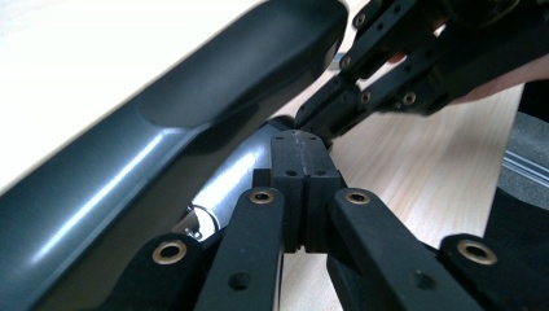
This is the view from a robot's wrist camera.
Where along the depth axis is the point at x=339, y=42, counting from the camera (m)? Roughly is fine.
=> 0.12 meters
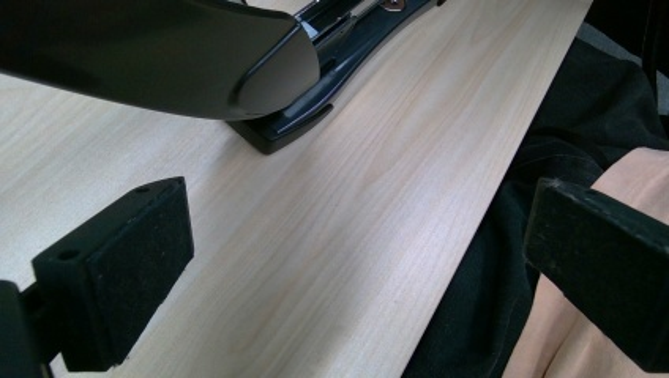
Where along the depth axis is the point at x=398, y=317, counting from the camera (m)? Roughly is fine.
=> 0.17 meters
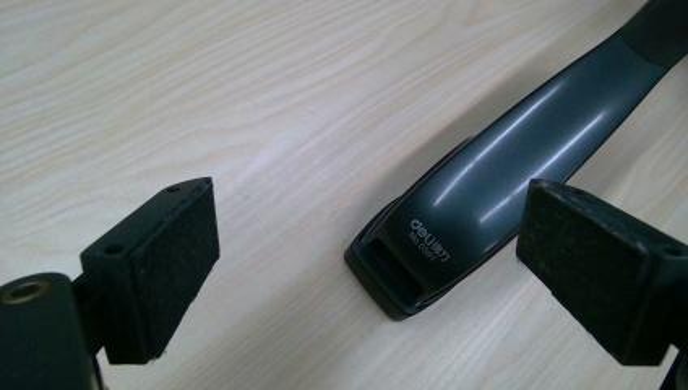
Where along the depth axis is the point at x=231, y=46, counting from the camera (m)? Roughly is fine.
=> 0.23 meters
